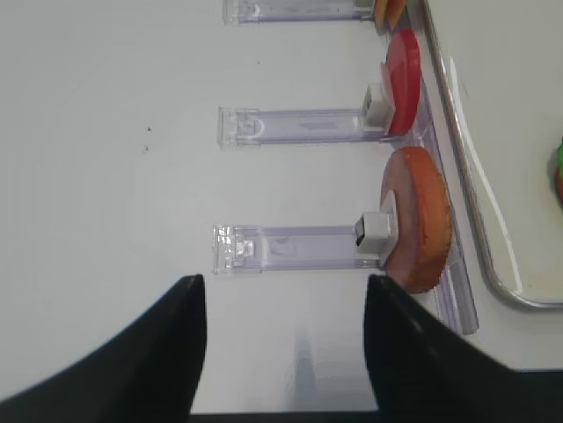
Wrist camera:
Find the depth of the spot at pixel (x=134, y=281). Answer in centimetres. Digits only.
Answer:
32
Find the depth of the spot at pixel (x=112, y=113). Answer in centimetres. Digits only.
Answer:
39
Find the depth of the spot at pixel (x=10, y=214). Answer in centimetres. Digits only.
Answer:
35
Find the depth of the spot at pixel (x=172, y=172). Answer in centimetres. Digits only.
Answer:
36
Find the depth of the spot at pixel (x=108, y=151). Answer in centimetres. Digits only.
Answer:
37
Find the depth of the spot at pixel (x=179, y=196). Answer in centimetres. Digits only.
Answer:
35
